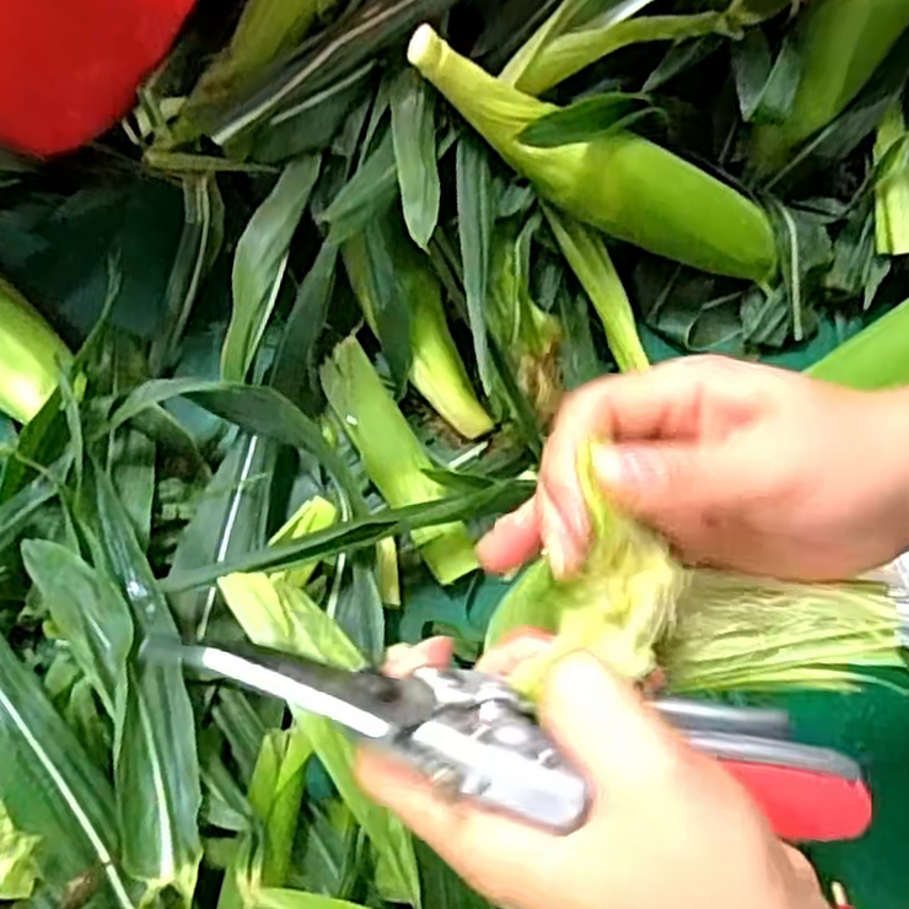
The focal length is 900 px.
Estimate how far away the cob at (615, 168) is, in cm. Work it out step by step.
Opposite edges: (410, 63), (777, 255)
Actual span across the line of sight ≈ 23.5 cm
Apparent span = sqrt((777 - 410)^2 + (255 - 63)^2) = 414 px
Distance from the camera = focal length * actual span / apparent span = 900 * 23.5 / 414 = 51.1 cm
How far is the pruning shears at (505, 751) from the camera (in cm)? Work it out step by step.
Opposite edges: (154, 659), (846, 756)
Actual span across the line of sight ≈ 18.2 cm
Apparent span = sqrt((846 - 154)^2 + (756 - 659)^2) = 699 px
Distance from the camera = focal length * actual span / apparent span = 900 * 18.2 / 699 = 23.4 cm
